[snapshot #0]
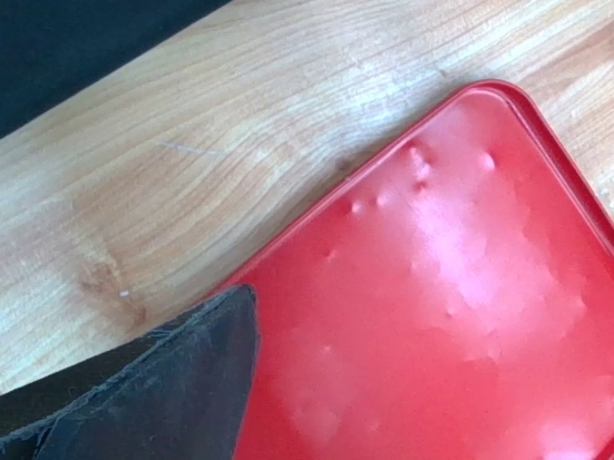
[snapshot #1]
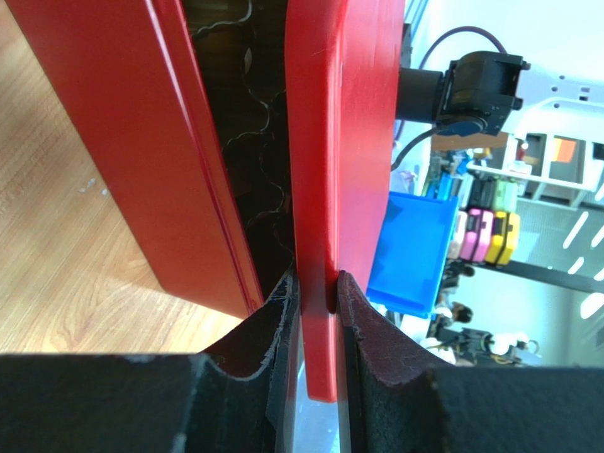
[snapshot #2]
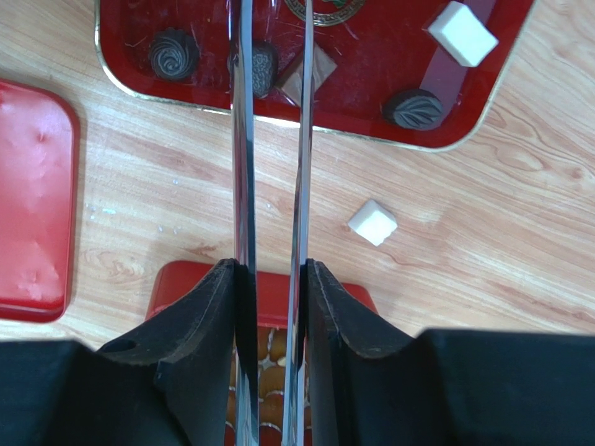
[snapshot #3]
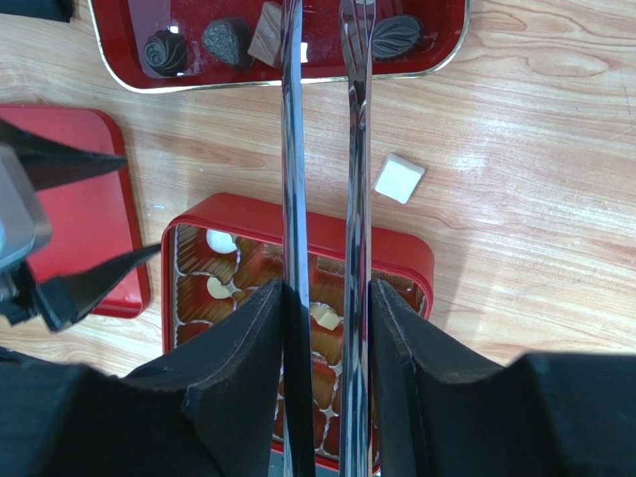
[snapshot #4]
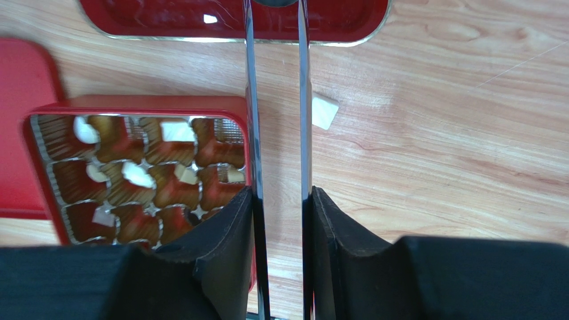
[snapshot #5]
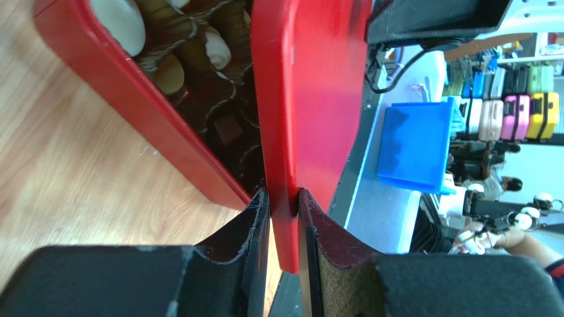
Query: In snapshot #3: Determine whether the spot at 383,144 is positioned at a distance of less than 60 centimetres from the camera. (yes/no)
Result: yes
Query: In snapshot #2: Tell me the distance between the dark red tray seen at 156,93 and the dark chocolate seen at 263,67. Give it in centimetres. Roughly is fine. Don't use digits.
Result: six centimetres
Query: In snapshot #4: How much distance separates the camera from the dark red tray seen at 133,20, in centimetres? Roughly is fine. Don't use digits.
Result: twenty-three centimetres
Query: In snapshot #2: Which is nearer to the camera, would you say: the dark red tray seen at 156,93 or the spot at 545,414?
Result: the spot at 545,414
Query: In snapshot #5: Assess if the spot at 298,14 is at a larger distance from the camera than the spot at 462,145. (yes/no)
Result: no
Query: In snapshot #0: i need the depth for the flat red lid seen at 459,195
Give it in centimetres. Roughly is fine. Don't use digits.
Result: twenty-eight centimetres
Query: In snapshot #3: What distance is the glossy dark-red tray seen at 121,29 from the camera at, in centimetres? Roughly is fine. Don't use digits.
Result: thirty centimetres
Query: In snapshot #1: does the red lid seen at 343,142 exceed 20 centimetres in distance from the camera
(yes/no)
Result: no
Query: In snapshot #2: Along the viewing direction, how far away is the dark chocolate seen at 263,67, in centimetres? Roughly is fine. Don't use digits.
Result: twenty-three centimetres
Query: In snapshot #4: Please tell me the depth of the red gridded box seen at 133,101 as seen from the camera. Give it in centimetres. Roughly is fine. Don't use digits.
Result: twenty-four centimetres
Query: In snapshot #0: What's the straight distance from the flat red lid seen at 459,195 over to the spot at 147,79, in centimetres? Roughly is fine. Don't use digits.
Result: twelve centimetres
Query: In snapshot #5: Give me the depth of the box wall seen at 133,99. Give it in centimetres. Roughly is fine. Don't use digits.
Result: fifteen centimetres
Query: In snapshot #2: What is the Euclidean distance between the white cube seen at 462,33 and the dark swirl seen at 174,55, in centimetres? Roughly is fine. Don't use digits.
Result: seventeen centimetres
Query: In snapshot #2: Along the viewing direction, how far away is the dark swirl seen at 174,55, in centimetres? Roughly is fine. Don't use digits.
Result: twenty-two centimetres
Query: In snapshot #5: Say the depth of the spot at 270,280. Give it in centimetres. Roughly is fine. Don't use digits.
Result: thirty-two centimetres
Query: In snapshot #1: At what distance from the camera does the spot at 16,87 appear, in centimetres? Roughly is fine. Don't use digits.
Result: thirteen centimetres
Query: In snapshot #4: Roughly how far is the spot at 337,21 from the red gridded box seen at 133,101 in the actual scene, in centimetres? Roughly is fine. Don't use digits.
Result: eighteen centimetres
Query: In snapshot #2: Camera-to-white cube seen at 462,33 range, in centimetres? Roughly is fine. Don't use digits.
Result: twenty-four centimetres
